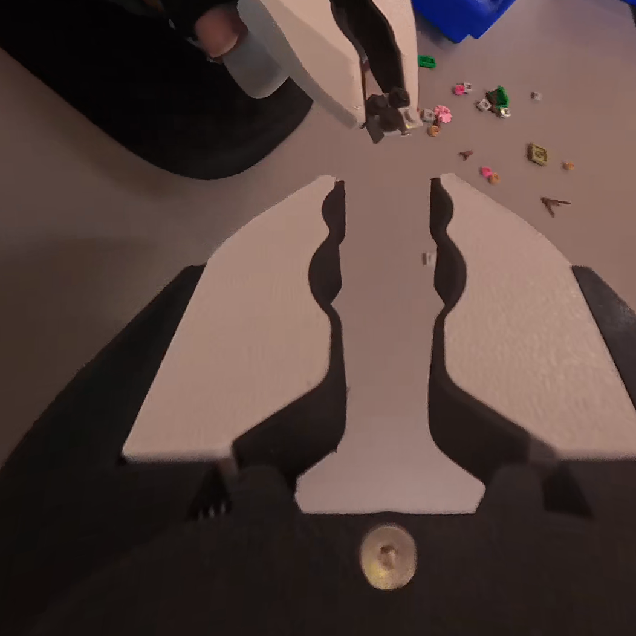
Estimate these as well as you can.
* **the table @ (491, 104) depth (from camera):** 34.9 centimetres
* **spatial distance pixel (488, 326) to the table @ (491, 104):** 33.9 centimetres
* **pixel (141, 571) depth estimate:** 5.8 centimetres
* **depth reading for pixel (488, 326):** 8.0 centimetres
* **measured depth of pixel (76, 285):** 23.3 centimetres
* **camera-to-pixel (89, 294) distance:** 23.4 centimetres
